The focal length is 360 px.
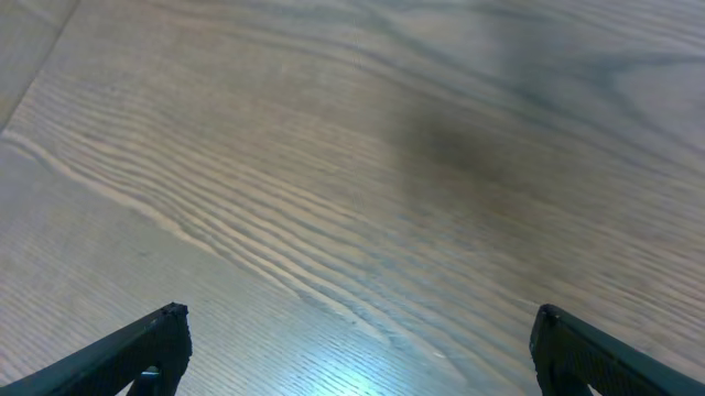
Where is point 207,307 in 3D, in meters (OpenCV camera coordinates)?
(-0.124, 0.091, 0.299)

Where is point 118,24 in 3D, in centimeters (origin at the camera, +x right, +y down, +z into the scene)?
(-26.1, -19.2, 39.0)

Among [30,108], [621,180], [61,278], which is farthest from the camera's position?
[30,108]

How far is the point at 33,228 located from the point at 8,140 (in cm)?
11.3

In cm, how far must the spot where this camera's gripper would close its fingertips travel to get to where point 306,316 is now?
19.9

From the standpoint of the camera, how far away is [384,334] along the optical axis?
268mm

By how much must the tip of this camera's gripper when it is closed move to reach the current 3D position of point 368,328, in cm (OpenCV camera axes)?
(1.1, 6.4, 17.6)

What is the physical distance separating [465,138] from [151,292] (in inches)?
11.78

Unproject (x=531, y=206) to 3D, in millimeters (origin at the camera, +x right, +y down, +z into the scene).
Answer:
(132, 5, 267)

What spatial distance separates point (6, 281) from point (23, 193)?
88 millimetres

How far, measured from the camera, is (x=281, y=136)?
0.320m

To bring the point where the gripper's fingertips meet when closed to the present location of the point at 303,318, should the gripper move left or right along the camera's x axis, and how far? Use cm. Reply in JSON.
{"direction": "left", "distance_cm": 4.0}

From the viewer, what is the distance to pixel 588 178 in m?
0.263

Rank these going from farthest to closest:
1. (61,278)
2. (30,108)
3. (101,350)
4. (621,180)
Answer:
(30,108)
(61,278)
(621,180)
(101,350)

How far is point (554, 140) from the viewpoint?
27.3 centimetres

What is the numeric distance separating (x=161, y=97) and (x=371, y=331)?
0.991 feet

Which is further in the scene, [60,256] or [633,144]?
[60,256]

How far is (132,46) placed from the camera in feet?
1.242

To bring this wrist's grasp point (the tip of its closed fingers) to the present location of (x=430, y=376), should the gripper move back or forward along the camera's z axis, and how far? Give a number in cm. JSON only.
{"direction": "forward", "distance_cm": 16.0}

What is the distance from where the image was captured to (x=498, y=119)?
28.5 centimetres

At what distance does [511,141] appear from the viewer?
28.0 cm

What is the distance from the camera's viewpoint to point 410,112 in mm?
301

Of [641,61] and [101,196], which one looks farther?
[101,196]

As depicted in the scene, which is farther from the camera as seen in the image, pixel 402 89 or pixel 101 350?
pixel 402 89

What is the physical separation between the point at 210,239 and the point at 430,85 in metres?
0.231

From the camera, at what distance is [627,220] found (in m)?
0.252

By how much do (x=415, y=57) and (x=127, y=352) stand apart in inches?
11.87
